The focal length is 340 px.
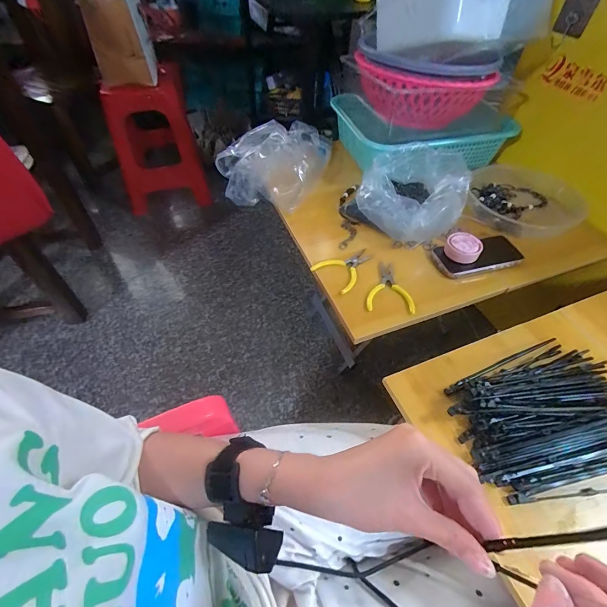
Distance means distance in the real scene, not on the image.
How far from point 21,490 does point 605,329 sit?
2.123 feet

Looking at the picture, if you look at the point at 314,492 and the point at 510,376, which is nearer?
the point at 314,492

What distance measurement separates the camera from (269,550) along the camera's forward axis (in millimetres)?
271

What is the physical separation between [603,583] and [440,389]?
0.865ft

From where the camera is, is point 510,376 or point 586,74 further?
point 586,74

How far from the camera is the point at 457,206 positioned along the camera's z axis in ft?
1.972

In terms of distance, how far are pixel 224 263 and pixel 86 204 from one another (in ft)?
2.498

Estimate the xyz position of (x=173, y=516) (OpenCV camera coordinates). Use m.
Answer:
(-0.106, 0.173, 0.273)

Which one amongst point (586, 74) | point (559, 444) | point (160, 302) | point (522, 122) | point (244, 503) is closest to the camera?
point (244, 503)

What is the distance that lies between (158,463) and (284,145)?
644mm

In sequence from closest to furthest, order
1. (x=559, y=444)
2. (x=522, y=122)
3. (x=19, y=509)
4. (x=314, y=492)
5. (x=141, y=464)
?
(x=19, y=509) < (x=314, y=492) < (x=141, y=464) < (x=559, y=444) < (x=522, y=122)

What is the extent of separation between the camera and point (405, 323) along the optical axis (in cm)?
52.9

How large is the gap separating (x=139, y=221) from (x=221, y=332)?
2.191 ft

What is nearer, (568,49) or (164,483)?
(164,483)

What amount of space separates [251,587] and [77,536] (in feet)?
0.764

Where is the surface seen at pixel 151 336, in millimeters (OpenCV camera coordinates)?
(-489, 105, 1078)

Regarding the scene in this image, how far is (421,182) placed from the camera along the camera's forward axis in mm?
708

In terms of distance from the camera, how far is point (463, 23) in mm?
599

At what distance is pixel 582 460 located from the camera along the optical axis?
35.5cm

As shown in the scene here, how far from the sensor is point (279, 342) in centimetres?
107.9

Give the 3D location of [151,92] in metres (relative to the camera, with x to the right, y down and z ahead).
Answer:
(-0.539, -0.746, 1.190)

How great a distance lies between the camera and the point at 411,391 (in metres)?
0.417

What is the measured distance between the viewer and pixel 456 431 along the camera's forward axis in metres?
0.384
